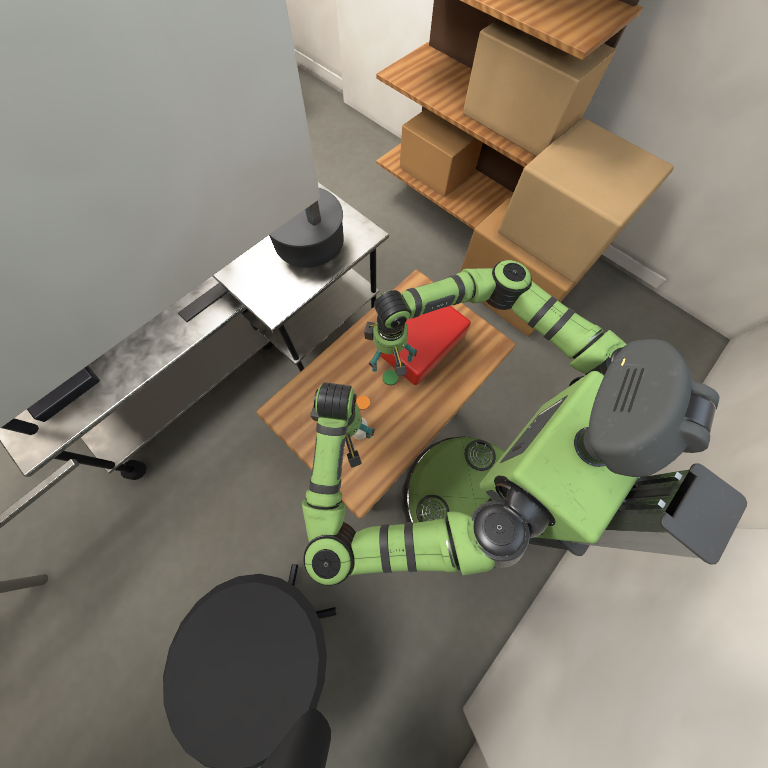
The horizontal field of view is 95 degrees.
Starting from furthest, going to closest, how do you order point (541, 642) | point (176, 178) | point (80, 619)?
point (80, 619) > point (541, 642) > point (176, 178)

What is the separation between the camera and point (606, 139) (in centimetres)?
146.9

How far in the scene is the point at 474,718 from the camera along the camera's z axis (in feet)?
4.22

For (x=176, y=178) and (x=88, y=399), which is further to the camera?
(x=88, y=399)

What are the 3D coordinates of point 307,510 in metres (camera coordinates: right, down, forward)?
(-0.136, 0.226, 0.619)

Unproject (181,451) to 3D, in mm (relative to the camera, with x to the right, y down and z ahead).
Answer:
(-1021, 340, 1750)

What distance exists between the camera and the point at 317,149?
8.440ft

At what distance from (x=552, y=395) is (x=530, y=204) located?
97.3cm

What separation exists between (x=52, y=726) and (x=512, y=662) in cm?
181.1

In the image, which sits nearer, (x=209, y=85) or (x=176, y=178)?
(x=209, y=85)

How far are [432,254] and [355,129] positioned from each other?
4.291ft

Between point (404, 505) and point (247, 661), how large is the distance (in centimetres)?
77.9

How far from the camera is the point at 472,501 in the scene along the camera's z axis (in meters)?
1.46

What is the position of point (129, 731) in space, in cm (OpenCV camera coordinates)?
(-99.3, 135.6, 135.4)

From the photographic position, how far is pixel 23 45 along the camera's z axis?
1.599 feet

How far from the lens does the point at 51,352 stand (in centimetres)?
79.5

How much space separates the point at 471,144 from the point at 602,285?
1.16 metres

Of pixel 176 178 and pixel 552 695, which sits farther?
pixel 552 695

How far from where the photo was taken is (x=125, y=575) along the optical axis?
154.7cm

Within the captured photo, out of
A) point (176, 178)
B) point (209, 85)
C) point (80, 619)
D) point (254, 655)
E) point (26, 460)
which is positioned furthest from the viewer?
point (80, 619)

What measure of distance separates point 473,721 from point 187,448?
168.0 cm

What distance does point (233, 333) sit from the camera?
177.7 cm

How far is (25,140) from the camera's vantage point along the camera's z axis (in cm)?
54.8
